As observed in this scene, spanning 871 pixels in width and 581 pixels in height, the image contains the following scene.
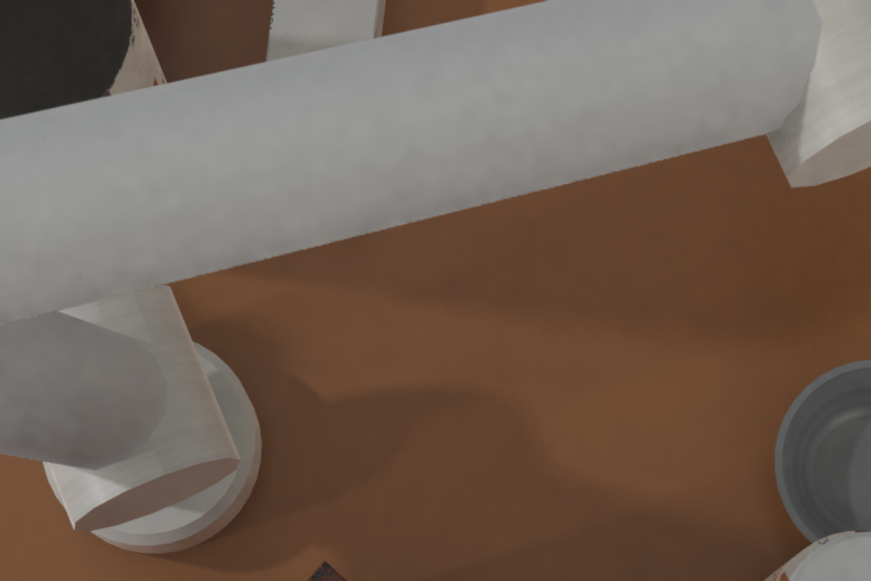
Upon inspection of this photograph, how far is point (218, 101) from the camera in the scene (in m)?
0.569

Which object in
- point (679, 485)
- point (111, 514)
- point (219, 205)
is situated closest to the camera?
point (219, 205)

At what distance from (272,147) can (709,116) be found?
12.5cm

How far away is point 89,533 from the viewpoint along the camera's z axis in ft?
3.025

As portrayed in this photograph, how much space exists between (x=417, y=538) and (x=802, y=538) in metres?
0.155

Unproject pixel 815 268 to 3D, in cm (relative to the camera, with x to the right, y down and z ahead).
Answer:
(15.7, -0.9, 94.3)

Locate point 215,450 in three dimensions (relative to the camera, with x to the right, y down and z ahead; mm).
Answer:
(-78, 57, 808)

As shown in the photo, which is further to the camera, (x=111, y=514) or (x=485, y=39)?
(x=111, y=514)

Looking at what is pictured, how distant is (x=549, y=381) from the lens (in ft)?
3.064

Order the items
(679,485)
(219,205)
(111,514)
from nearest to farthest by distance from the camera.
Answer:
(219,205)
(111,514)
(679,485)

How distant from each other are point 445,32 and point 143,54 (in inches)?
10.33

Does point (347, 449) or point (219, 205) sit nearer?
point (219, 205)

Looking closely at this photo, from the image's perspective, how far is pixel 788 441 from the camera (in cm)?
90.6

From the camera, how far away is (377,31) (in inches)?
37.13

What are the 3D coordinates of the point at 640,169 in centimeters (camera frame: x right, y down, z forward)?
(8.6, -5.1, 95.4)

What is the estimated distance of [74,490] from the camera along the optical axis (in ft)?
2.639

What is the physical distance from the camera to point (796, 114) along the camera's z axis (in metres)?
0.629

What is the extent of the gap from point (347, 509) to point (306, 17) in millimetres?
201

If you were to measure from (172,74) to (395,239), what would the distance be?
119mm

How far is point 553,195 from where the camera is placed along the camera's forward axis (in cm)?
95.2

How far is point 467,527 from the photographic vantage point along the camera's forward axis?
921 mm

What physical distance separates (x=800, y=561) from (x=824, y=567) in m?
0.019

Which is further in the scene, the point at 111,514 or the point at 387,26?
the point at 387,26
